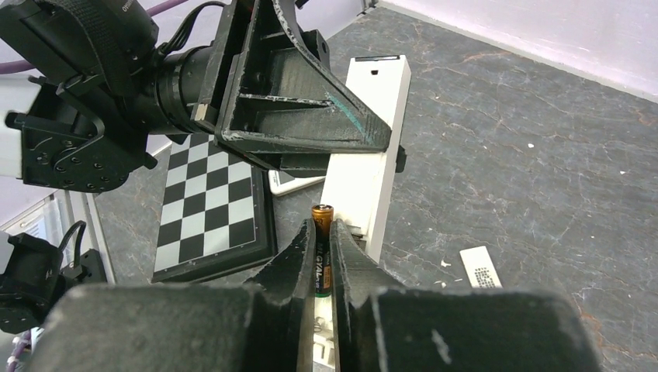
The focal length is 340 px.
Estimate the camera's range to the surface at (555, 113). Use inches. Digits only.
17.9

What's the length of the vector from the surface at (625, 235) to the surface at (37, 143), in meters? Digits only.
0.524

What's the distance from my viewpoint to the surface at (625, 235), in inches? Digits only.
13.6

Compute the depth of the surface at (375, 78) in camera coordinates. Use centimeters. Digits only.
16.8

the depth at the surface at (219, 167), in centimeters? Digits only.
50.8

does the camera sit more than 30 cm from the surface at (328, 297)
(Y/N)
N

